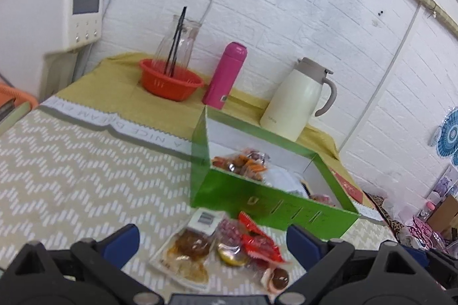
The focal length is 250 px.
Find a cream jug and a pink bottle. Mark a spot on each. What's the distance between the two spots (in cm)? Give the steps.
Cream jug: pixel (291, 108), depth ~ 68.8 cm
Pink bottle: pixel (233, 57), depth ~ 62.5 cm
Offset in the image plane ~ 21.1 cm
Depth offset = 68.8 - 62.5 = 6.3 cm
Total distance = sqrt(offset in the image plane**2 + depth offset**2) = sqrt(21.1**2 + 6.3**2) = 22.0 cm
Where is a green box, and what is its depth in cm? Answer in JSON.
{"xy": [219, 133], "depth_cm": 49.3}
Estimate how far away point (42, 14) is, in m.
0.37
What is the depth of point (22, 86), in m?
0.46
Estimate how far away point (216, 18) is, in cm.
63.6
